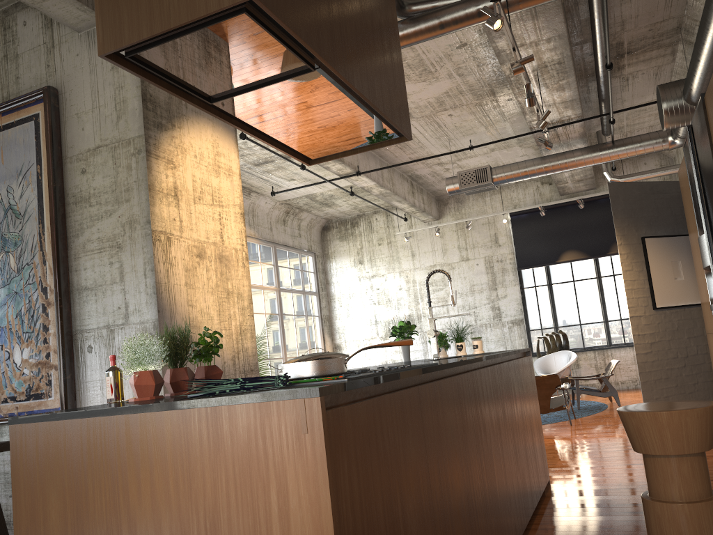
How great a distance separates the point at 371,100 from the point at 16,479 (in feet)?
6.99

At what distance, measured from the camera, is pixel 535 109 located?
6785 mm

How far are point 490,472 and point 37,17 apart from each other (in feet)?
19.7

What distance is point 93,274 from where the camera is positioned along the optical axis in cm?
560

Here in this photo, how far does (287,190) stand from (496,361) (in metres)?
7.94

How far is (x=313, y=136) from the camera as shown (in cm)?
328

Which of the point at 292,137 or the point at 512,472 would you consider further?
the point at 512,472

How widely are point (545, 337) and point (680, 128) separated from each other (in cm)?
610

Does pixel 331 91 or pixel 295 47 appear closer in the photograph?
pixel 295 47

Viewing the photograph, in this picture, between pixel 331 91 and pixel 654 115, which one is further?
pixel 654 115

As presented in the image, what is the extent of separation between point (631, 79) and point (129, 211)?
8196 millimetres

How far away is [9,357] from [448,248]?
37.9 feet

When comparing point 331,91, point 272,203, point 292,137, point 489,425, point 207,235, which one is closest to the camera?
point 331,91

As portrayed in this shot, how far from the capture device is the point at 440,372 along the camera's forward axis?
9.95ft

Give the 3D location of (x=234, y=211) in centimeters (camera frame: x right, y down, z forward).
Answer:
(-131, -82, 663)

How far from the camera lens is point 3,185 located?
606cm

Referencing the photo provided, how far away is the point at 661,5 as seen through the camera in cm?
770

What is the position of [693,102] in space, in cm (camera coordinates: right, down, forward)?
(449, -246, 822)

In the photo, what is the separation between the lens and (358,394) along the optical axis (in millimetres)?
2086

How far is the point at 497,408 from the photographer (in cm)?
392

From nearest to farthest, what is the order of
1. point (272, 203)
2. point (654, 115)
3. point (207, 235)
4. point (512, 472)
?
point (512, 472) < point (207, 235) < point (654, 115) < point (272, 203)

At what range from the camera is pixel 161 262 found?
5427 mm

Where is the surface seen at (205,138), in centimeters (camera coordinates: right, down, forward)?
(-155, -153, 632)
